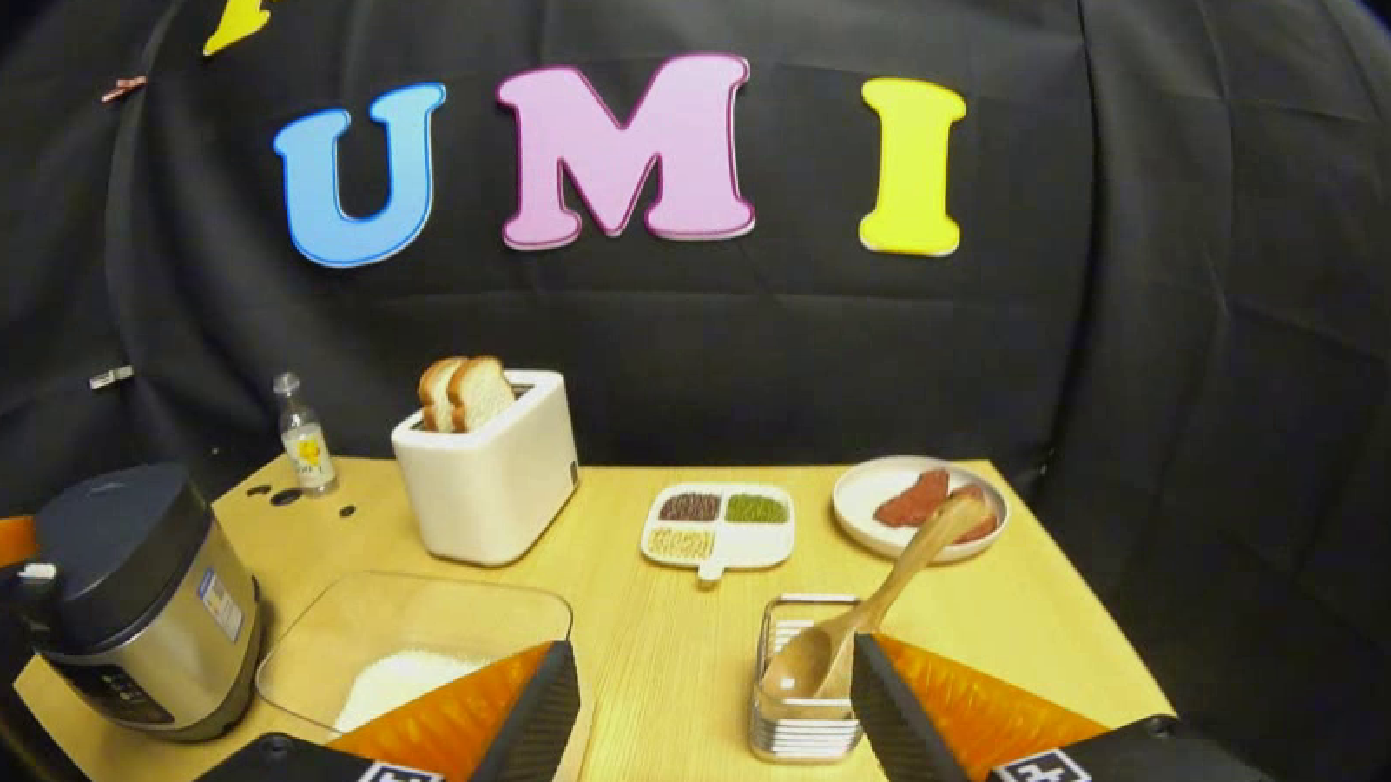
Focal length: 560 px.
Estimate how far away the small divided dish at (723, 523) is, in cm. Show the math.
True size ≈ 16.4 cm
Opposite edges: (641, 533), (794, 533)
Size in pixels = 794 - 641 = 153 px
Depth = focal length × true size / size in pixels = 560 × 16.4 / 153 = 60.0 cm
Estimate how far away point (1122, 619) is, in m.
0.74
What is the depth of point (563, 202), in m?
0.71
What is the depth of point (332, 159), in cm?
62.7
